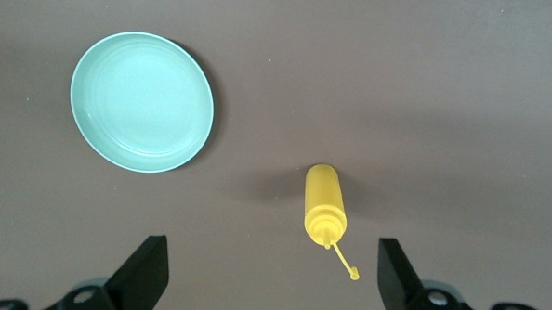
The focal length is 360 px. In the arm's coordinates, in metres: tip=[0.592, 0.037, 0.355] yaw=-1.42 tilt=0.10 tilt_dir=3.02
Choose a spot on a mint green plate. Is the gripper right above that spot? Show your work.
Mint green plate: at (141, 96)
Going straight down, the gripper lands at: (296, 103)
Error right in the image ≈ -0.220 m
Error up in the image ≈ 0.011 m
Image right, in the arm's axes = (cos(yaw), sin(yaw)) = (cos(-1.42), sin(-1.42)) = (0.150, -0.989)
Image up, in the arm's axes = (-sin(yaw), cos(yaw)) = (0.989, 0.150)
Move = error right × image right + error up × image up = -0.220 × (0.150, -0.989) + 0.011 × (0.989, 0.150) = (-0.022, 0.219) m
Target = tip + move = (0.592, 0.037) + (-0.022, 0.219) = (0.570, 0.256) m
Length of the move = √((-0.022)² + 0.219²) = 0.220 m
Lined up (within 0.02 m)? 0.220 ≥ 0.02, so no
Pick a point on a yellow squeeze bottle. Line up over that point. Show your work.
Yellow squeeze bottle: at (325, 222)
Going straight down, the gripper lands at: (296, 103)
Error right in the image ≈ 0.034 m
Error up in the image ≈ -0.104 m
Image right, in the arm's axes = (cos(yaw), sin(yaw)) = (cos(-1.42), sin(-1.42)) = (0.150, -0.989)
Image up, in the arm's axes = (-sin(yaw), cos(yaw)) = (0.989, 0.150)
Move = error right × image right + error up × image up = 0.034 × (0.150, -0.989) + (-0.104) × (0.989, 0.150) = (-0.098, -0.049) m
Target = tip + move = (0.592, 0.037) + (-0.098, -0.049) = (0.494, -0.012) m
Length of the move = √((-0.098)² + (-0.049)²) = 0.110 m
Lined up before moving (within 0.02 m)? 0.110 ≥ 0.02, so no
